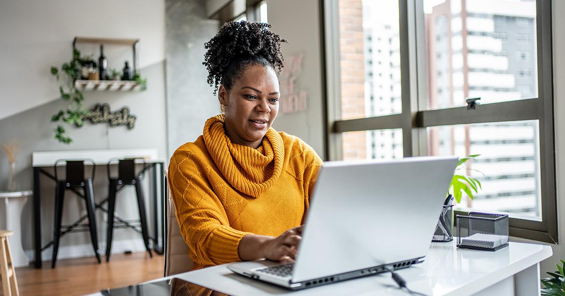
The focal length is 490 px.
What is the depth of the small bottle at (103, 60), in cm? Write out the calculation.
Opposite edges: (103, 44), (102, 80)
Actual size ≈ 38.0 cm
Size in pixels = sqrt((103 - 102)^2 + (80 - 44)^2) = 36 px
Depth = focal length * actual size / size in pixels = 490 * 38.0 / 36 = 517.2 cm
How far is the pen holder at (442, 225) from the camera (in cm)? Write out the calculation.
Opposite edges: (444, 204), (443, 242)
Actual size ≈ 11.1 cm
Size in pixels = sqrt((444 - 443)^2 + (242 - 204)^2) = 38 px
Depth = focal length * actual size / size in pixels = 490 * 11.1 / 38 = 143.1 cm
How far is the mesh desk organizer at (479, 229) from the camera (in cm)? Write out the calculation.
Opposite edges: (456, 231), (509, 231)
Actual size ≈ 14.6 cm
Size in pixels = 509 - 456 = 53 px
Depth = focal length * actual size / size in pixels = 490 * 14.6 / 53 = 135.0 cm
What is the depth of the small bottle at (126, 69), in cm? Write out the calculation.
Opposite edges: (126, 60), (126, 80)
Actual size ≈ 21.1 cm
Size in pixels = 80 - 60 = 20 px
Depth = focal length * actual size / size in pixels = 490 * 21.1 / 20 = 517.0 cm
